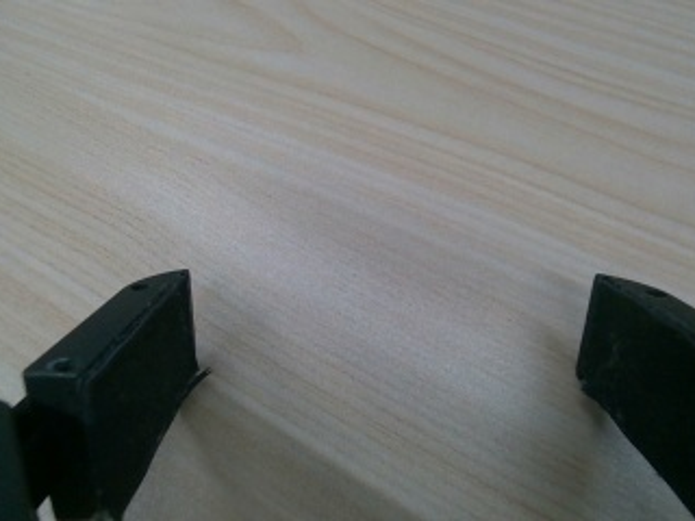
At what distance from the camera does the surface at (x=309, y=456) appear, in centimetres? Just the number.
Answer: 9.4
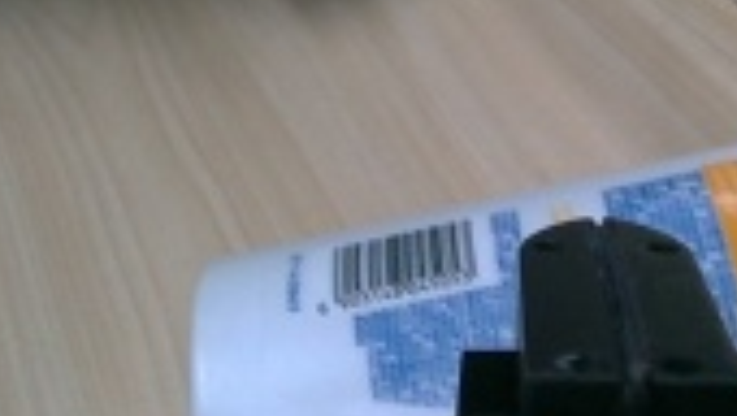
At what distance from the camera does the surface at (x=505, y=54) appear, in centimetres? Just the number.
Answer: 24.8
